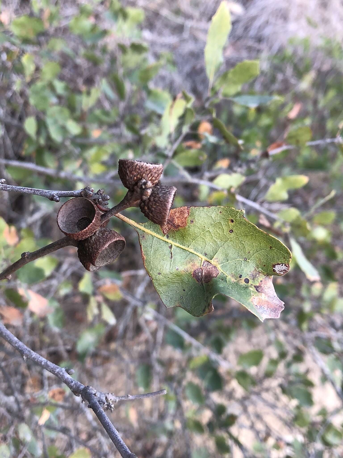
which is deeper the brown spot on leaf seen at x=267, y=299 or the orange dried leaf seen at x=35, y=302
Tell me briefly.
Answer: The orange dried leaf is the farther one.
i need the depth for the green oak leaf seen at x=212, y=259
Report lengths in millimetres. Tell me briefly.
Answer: I'd estimate 151 millimeters.
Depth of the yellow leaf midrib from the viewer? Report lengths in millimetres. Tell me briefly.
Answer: The camera is 153 millimeters from the yellow leaf midrib.
